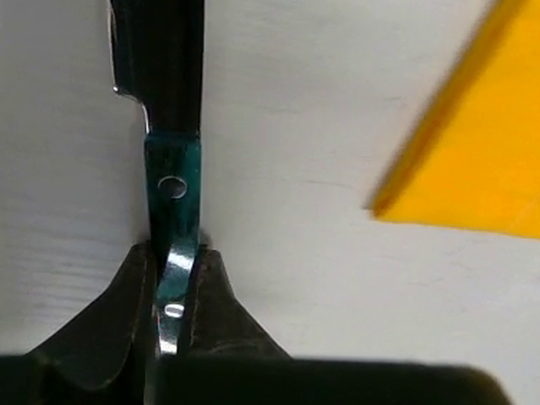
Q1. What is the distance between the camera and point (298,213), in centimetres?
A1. 14.7

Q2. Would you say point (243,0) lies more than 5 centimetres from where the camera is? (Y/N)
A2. Y

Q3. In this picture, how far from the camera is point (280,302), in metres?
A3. 0.176

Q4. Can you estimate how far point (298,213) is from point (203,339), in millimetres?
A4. 67

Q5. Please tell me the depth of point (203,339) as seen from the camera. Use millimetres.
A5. 85

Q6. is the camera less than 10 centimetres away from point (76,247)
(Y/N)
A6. N

